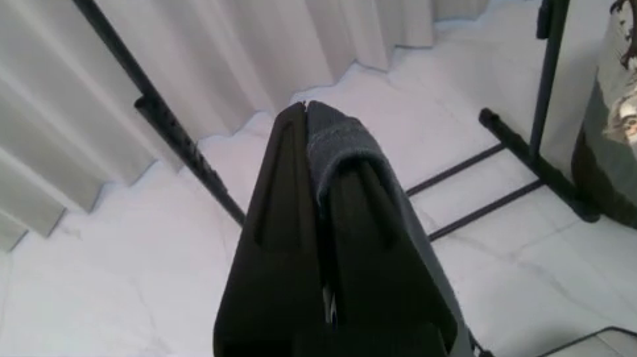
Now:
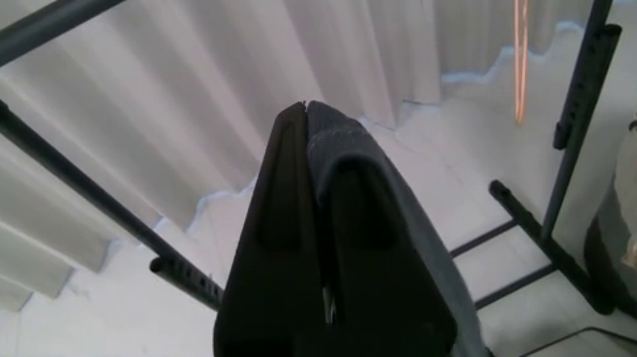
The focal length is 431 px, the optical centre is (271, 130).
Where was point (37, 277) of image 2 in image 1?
[31, 214]
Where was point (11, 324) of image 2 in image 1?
[2, 265]
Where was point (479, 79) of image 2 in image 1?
[470, 24]
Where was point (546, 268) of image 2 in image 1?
[533, 183]
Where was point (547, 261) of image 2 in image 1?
[535, 178]
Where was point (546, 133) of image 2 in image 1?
[531, 65]
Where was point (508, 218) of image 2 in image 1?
[496, 142]
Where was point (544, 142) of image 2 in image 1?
[529, 73]
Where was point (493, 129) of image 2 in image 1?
[484, 67]
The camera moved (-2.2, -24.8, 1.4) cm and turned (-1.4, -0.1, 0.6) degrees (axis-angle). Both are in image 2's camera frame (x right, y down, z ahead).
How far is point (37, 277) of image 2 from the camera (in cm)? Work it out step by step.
Same point in image 1: (31, 214)
Lens distortion: small
Corrected for the turn = (31, 214) rotated by (1.4, 0.1, -0.6) degrees = (34, 206)
Parallax in y = 206 - 277 = -71 px
Pixels from centre = 206 - 130 = 76 px
Depth = (focal length · move down - pixels from centre · move ahead) / parallax = (431 · (-24.8) - 76 · 1.4) / (-71) = (-10688.8 - 106.4) / (-71) = -10795.2 / (-71) = 152.0 cm
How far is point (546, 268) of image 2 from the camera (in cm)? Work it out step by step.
Same point in image 1: (533, 183)
Lens distortion: small
Corrected for the turn = (533, 183) rotated by (1.4, 0.1, -0.6) degrees = (534, 170)
Parallax in y = 170 - 268 = -98 px
Pixels from centre = 170 - 130 = 40 px
Depth = (focal length · move down - pixels from centre · move ahead) / parallax = (431 · (-24.8) - 40 · 1.4) / (-98) = (-10688.8 - 56) / (-98) = -10744.8 / (-98) = 109.6 cm
